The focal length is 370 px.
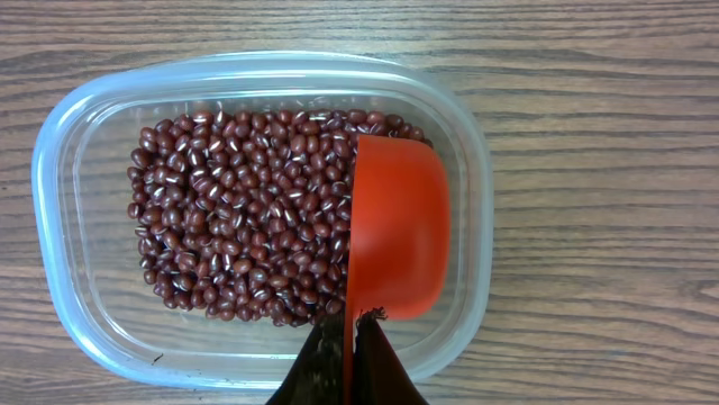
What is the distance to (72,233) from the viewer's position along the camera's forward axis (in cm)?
13.3

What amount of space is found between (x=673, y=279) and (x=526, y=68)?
0.140 m

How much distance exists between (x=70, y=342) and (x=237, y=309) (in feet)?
0.452

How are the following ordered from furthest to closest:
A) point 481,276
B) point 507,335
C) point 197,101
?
point 507,335 → point 197,101 → point 481,276

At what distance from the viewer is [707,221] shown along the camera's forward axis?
0.191 metres

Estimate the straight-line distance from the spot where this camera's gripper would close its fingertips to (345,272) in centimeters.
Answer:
5.9

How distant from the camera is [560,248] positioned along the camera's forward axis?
0.196 metres

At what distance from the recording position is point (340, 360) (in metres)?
0.069

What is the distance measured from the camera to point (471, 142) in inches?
4.81

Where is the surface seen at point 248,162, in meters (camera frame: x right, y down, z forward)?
(-0.045, -0.016, 0.152)

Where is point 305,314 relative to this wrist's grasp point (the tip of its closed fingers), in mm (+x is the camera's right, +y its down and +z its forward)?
(-22, 13, 60)

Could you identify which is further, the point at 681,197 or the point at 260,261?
the point at 681,197

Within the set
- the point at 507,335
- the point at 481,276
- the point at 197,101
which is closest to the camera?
the point at 481,276

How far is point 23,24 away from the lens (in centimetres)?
18.8

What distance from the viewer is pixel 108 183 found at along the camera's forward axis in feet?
0.657

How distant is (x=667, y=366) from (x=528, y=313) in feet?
0.280

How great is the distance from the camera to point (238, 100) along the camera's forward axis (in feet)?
0.493

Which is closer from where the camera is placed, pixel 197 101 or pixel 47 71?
pixel 197 101

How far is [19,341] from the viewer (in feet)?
0.717

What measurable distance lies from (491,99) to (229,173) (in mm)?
132

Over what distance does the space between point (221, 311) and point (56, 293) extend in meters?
0.059

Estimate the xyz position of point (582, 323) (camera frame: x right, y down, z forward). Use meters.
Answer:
(0.126, 0.068, 0.202)

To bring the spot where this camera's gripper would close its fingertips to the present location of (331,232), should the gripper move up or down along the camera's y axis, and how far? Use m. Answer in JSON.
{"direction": "up", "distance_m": 0.022}

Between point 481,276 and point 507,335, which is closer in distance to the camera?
point 481,276

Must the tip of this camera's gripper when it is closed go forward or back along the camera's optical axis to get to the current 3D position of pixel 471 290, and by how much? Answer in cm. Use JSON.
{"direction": "forward", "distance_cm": 3.3}

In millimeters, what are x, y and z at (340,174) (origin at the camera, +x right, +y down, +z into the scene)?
(-6, -11, 151)
